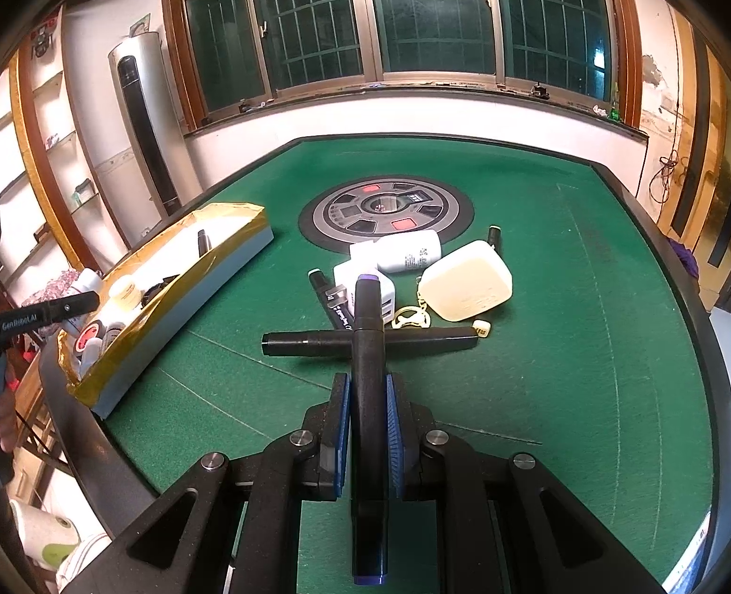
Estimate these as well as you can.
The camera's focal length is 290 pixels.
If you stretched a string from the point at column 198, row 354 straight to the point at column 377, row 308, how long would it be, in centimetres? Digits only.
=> 18.0
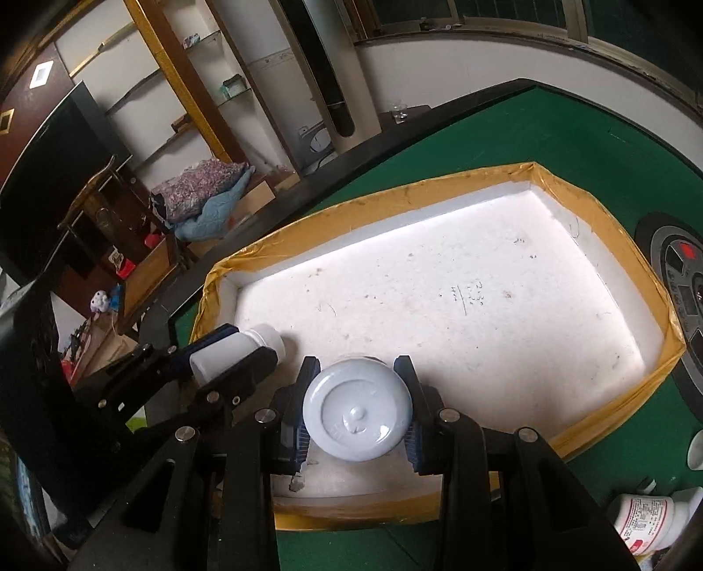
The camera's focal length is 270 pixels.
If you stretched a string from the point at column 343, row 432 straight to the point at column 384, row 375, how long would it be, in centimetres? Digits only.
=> 2.5
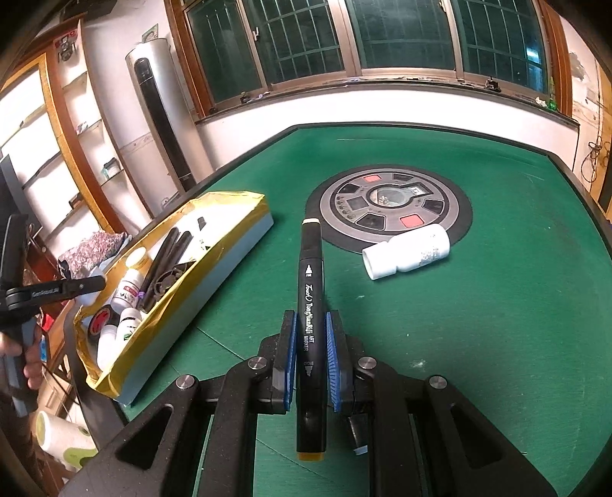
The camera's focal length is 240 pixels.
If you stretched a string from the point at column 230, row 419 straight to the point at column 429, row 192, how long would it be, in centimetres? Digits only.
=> 33.0
